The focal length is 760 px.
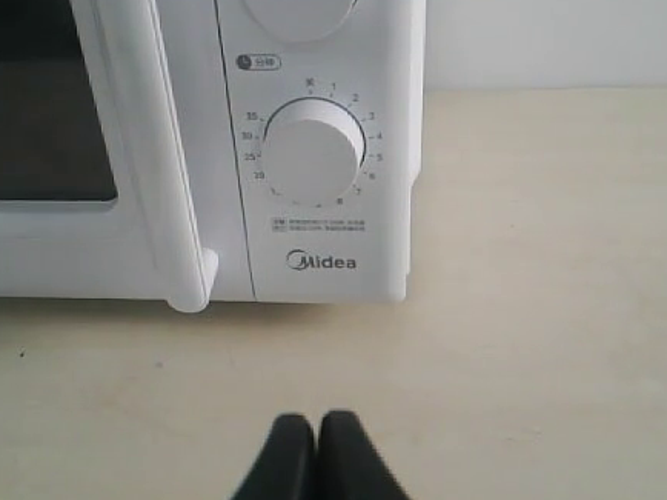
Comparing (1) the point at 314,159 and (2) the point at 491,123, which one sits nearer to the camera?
(1) the point at 314,159

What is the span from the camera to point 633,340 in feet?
1.280

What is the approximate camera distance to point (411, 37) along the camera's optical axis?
1.058 ft

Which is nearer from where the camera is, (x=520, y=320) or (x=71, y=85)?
(x=71, y=85)

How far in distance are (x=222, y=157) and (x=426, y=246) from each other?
16.6cm

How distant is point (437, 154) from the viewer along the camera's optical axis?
0.567 m

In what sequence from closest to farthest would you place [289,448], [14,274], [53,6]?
[289,448] → [53,6] → [14,274]

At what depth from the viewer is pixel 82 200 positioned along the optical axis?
0.377 m

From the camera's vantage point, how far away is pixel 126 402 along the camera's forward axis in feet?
1.219

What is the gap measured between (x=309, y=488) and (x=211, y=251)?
294 millimetres

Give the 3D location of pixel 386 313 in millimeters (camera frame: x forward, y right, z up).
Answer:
(418, 29, -35)

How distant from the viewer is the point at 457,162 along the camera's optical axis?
554mm

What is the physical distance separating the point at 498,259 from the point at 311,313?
120 mm

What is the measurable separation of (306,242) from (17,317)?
180mm

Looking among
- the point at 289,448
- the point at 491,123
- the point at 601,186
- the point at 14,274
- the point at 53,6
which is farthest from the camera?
the point at 491,123

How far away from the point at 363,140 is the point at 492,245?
156 millimetres

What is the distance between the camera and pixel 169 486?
12.97 inches

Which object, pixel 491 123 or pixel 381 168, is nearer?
pixel 381 168

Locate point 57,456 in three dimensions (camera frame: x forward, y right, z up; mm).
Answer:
(347, -127, -95)

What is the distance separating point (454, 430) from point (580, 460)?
0.055 meters

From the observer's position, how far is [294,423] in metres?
0.113

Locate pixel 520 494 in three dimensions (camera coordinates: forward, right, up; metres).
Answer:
(0.318, 0.078, -0.102)

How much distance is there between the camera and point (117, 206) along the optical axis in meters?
0.363
